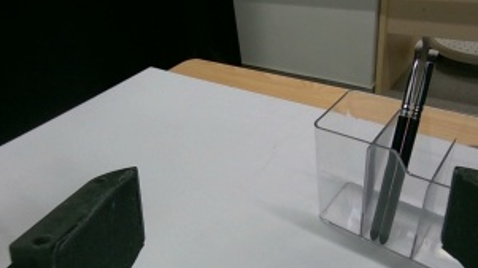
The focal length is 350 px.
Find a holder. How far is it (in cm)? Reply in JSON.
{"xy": [372, 187], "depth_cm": 24.5}
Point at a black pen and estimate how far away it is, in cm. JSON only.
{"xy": [424, 57], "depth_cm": 23.9}
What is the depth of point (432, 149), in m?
0.263
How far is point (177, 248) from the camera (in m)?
0.306
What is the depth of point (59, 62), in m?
1.253
